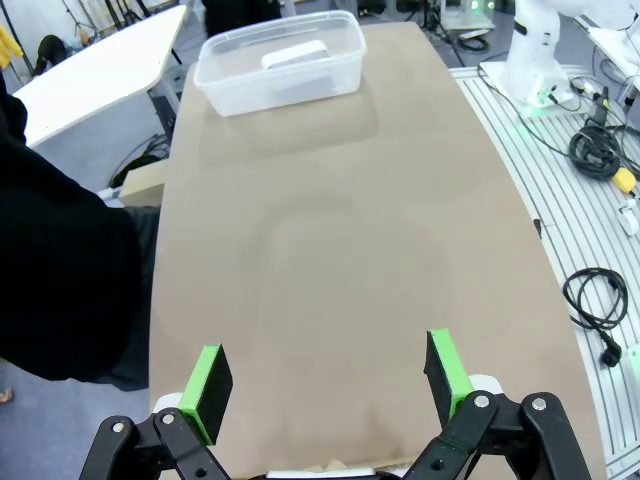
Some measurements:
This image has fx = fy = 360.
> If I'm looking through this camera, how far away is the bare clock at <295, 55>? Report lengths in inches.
25.5 in
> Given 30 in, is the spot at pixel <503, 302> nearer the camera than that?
yes
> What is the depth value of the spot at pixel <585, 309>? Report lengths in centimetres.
54.1 cm
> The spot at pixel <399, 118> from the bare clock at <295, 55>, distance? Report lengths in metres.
0.241 m
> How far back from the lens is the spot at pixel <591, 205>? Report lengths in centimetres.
63.9 cm
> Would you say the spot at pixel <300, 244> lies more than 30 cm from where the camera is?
yes
